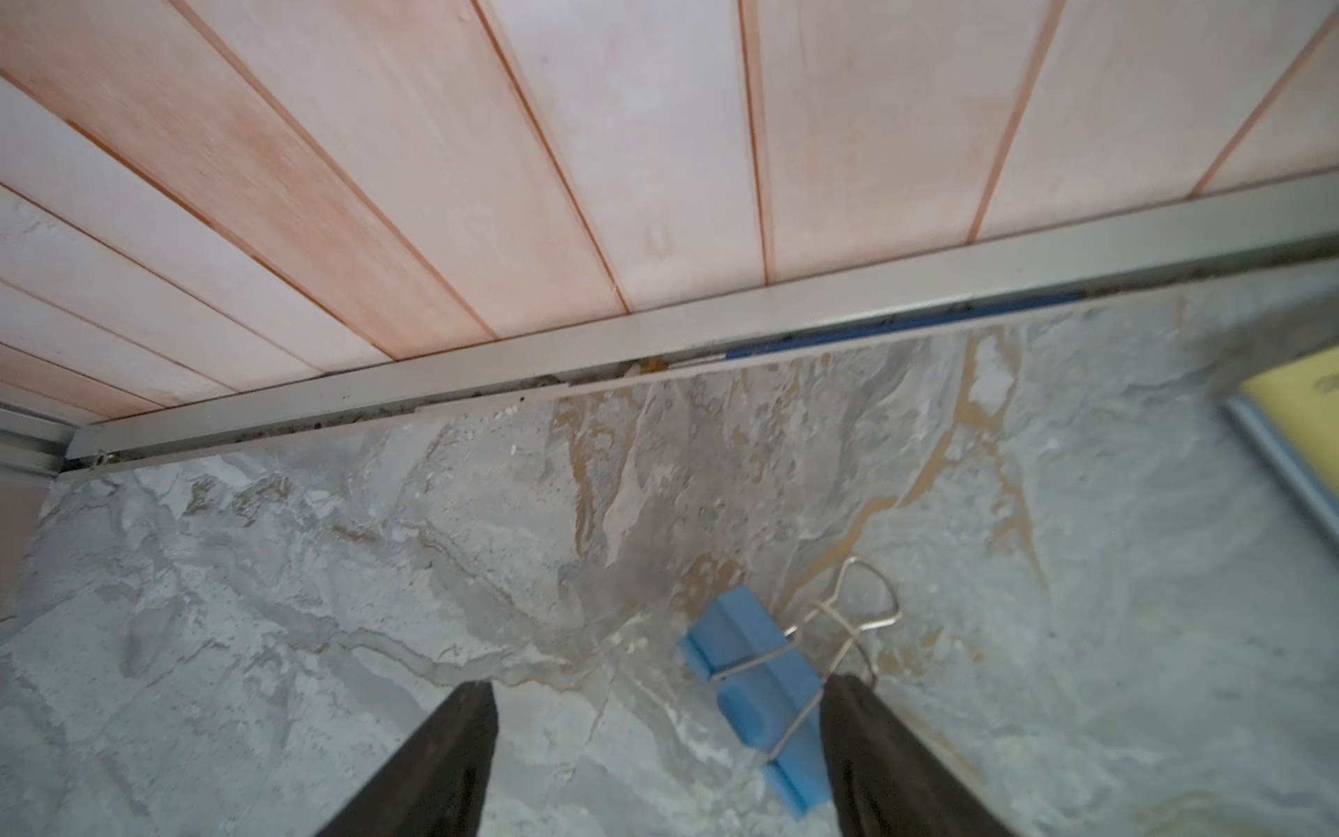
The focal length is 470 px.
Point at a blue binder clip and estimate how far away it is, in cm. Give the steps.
Pixel: (741, 652)
Edges: (732, 726), (900, 612)
Size in the image = sqrt((900 - 732)**2 + (726 - 612)**2) = 203 px
True size ~ 5.5 cm
Depth = focal length * true size / size in the image = 470 * 5.5 / 203 = 12.7 cm
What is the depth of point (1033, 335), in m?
0.143
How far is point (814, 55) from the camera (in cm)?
12.0
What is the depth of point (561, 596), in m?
0.163
